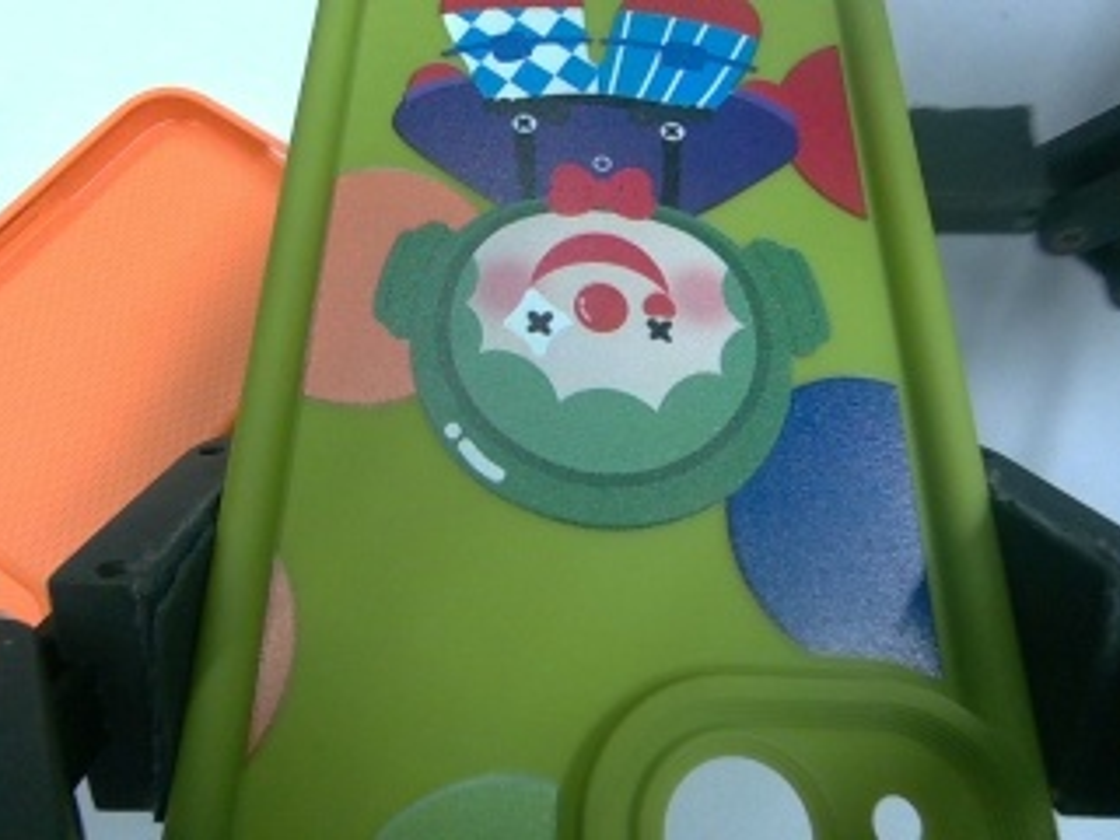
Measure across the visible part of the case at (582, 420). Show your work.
True span ≈ 6.8 cm
Edge pixels: (239, 420), (971, 420)
Apparent span = 971 - 239 = 732 px
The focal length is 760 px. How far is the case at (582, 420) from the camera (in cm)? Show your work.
Distance from the camera = focal length * true span / apparent span = 760 * 6.8 / 732 = 7.1 cm
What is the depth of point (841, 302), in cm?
7.5
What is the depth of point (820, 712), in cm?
6.1
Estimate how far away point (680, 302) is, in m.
0.075
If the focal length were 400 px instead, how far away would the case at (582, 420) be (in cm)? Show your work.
Distance from the camera = focal length * true span / apparent span = 400 * 6.8 / 732 = 3.7 cm
